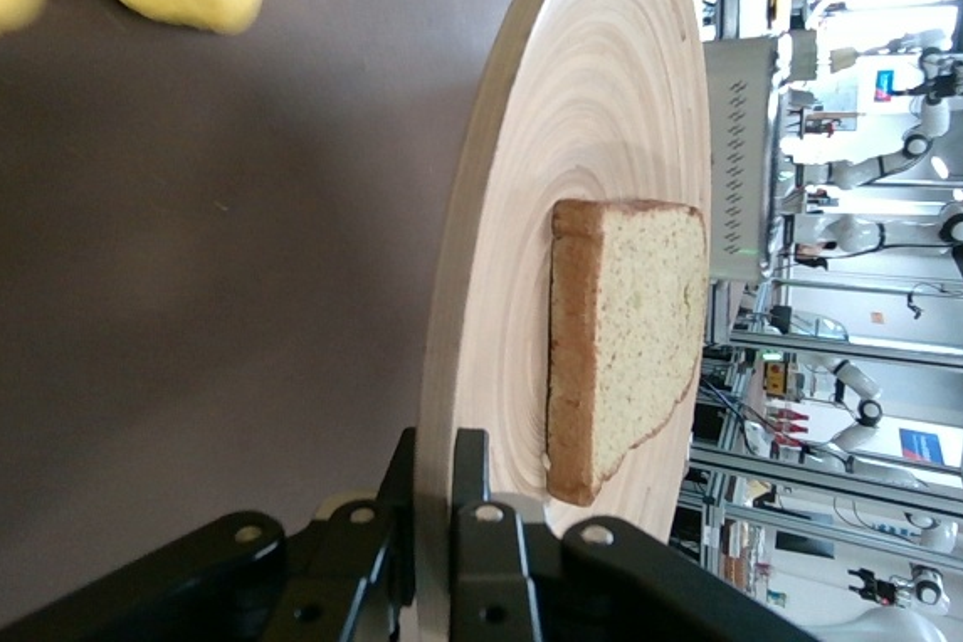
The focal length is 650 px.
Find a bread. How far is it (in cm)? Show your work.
Pixel: (629, 259)
Endpoints: (624, 457), (632, 202)
Size in the image = sqrt((632 - 624)^2 + (457 - 202)^2) = 255 px
Actual size: about 10.6 cm
Distance = focal length * actual size / size in the image = 650 * 10.6 / 255 = 27.0 cm
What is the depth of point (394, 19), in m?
0.359
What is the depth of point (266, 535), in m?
0.111
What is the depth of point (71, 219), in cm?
20.9
